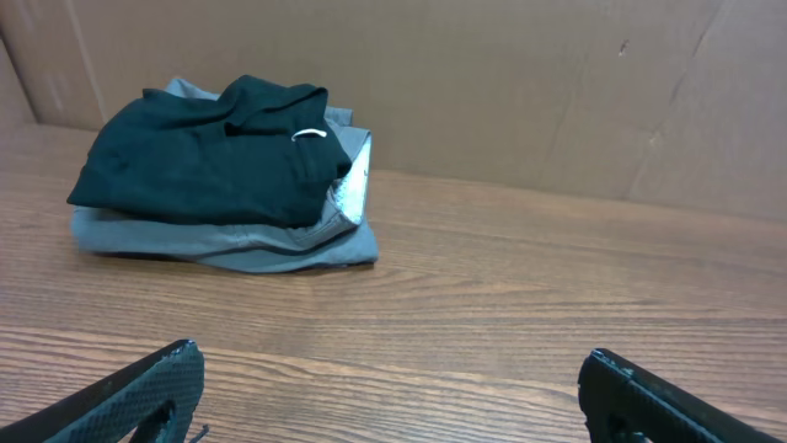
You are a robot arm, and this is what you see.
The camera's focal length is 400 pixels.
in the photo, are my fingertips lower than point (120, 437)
no
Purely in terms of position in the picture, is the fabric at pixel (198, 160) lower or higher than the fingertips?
higher
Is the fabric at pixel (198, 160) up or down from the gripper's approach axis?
down
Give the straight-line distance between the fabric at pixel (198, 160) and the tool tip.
326 mm
